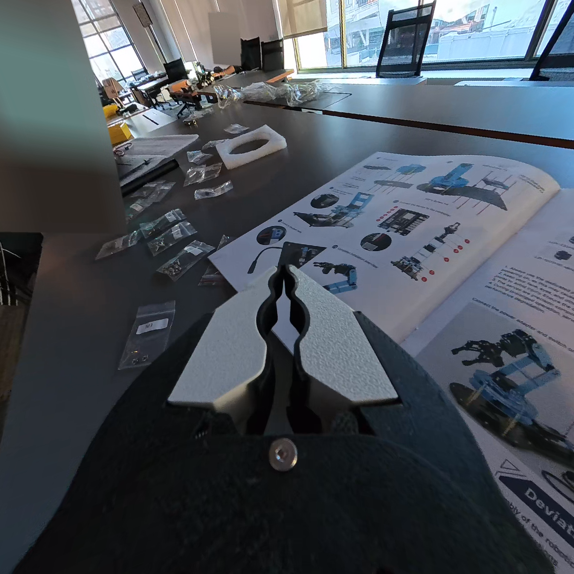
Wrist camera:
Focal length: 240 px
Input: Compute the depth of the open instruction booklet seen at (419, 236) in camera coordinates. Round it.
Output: 20 cm.
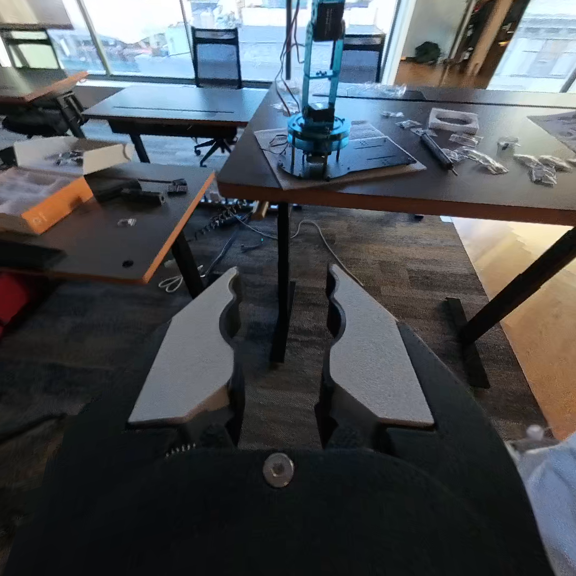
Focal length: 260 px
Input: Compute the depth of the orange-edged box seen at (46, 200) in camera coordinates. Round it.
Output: 92 cm.
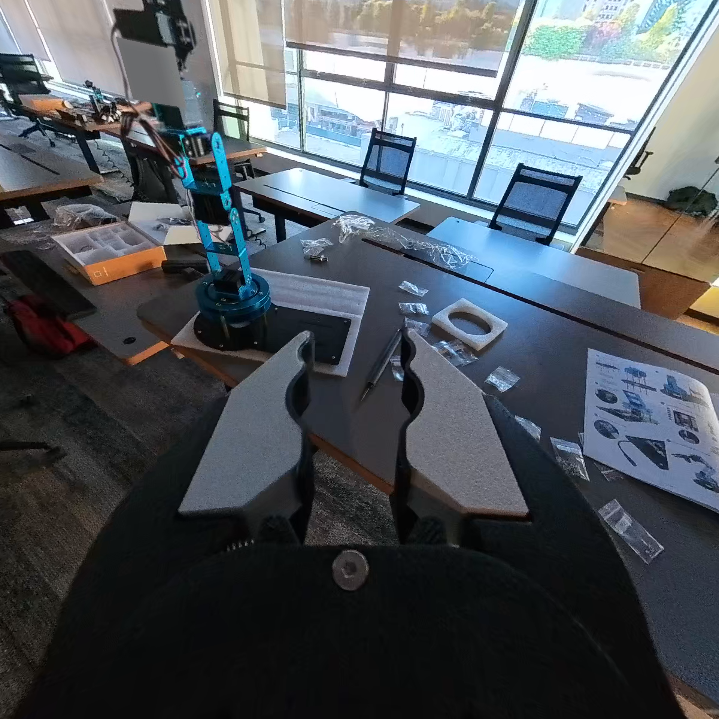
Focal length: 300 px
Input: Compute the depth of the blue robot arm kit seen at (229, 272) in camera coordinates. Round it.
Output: 51 cm.
